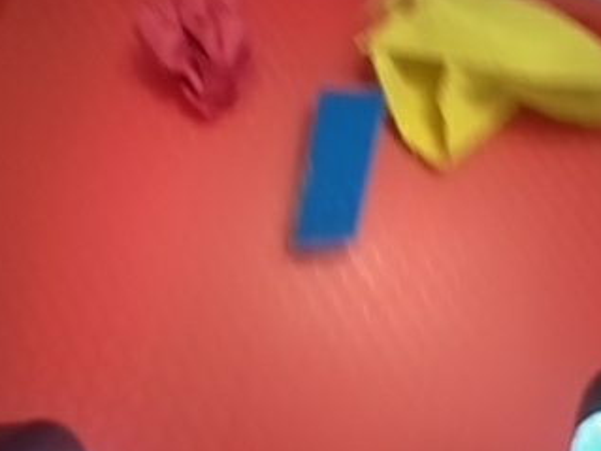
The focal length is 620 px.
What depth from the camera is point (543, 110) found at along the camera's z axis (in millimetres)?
260

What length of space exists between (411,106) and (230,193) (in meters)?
0.09

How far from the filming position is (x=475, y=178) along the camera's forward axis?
0.27 m

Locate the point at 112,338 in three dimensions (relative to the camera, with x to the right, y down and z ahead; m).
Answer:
(-0.075, 0.045, 0.251)

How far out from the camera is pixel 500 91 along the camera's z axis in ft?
0.84

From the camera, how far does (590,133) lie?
0.28 metres

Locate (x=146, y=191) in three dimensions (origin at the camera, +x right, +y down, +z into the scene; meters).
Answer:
(-0.065, -0.014, 0.266)

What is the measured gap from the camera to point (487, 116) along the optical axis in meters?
0.26

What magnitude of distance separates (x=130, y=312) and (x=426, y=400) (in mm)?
124

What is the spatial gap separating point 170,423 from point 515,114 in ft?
0.65

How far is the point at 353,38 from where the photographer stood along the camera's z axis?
287mm

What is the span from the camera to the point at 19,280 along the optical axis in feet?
0.84

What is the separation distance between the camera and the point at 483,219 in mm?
267

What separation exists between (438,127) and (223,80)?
9.3 centimetres

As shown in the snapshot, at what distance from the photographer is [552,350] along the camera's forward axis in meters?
0.26

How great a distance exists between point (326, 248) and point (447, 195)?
5.8cm

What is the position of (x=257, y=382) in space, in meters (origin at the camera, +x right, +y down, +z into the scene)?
(-0.017, 0.062, 0.249)

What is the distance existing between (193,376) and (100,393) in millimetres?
36
